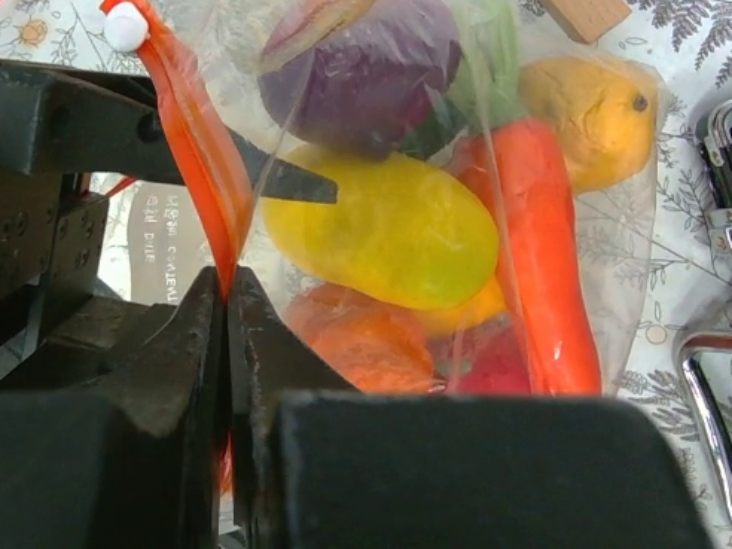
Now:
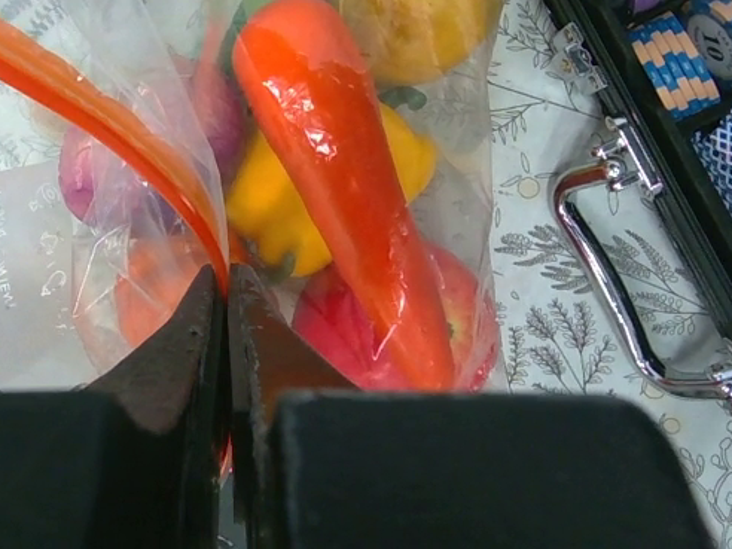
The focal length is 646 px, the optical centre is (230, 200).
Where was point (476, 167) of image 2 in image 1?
[611, 305]
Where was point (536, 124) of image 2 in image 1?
[675, 280]
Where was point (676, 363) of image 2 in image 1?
out of view
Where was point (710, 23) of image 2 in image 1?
out of view
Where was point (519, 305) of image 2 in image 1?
hidden
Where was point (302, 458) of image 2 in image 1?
on the gripper
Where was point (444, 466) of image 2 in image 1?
on the gripper
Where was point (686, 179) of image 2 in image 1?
out of view
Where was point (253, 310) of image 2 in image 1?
on the gripper
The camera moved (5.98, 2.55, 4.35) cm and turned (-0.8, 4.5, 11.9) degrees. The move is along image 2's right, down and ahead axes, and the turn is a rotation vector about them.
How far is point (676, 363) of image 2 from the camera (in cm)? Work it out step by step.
In image 1: out of view, so can't triangulate
Depth ≈ 27.4 cm
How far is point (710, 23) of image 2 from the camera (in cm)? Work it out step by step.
In image 1: out of view, so can't triangulate
Depth ≈ 23.6 cm
